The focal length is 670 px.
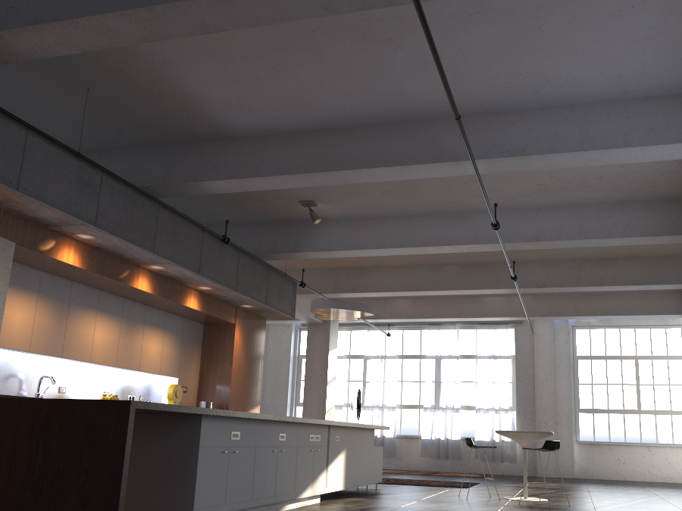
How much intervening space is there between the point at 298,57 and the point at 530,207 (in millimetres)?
4576

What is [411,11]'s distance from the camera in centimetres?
519

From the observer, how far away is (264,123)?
717 cm

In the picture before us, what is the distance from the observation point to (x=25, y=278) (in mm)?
7303

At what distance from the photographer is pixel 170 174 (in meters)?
7.70

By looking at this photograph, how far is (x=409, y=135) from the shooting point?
6869 millimetres

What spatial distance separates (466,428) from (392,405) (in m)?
2.02

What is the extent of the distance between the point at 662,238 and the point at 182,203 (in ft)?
21.8

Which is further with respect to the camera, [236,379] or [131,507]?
[236,379]

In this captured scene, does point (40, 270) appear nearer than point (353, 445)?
Yes

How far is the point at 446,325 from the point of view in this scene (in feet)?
58.2

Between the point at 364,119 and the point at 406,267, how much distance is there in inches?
235

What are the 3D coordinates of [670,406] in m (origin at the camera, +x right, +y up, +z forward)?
(7.96, -3.64, 15.75)

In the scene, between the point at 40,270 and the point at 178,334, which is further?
the point at 178,334

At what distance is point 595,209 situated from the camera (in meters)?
8.94

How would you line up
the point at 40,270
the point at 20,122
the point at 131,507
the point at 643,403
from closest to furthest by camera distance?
the point at 131,507
the point at 20,122
the point at 40,270
the point at 643,403

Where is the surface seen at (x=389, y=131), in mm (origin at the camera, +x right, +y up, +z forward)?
(505, 1281, 6955)

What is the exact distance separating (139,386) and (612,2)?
7569mm

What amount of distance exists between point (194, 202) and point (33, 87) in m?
3.27

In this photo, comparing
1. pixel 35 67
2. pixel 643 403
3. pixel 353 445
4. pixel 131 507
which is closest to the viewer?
pixel 131 507

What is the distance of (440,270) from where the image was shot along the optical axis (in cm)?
1241

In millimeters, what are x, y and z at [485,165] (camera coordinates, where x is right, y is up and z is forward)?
(1444, 901, 6682)

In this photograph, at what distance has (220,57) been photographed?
5992mm
